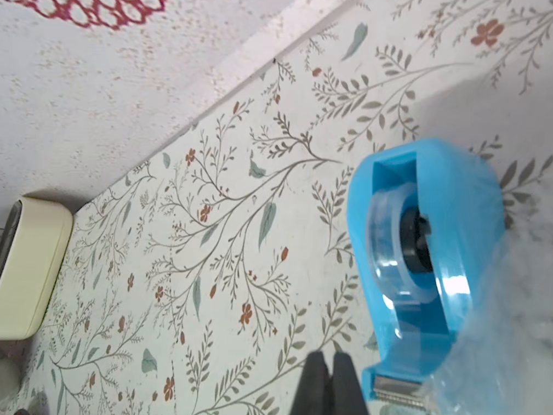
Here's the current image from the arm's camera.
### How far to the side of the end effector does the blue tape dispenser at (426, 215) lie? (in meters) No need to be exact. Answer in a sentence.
Measured left/right from the fingertips, the blue tape dispenser at (426, 215) sits 0.04 m to the right.

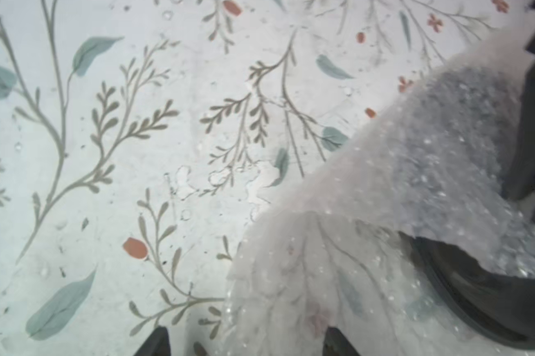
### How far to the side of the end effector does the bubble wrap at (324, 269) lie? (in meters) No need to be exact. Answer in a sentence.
Measured left/right from the fingertips, the bubble wrap at (324, 269) sits 0.04 m to the right.

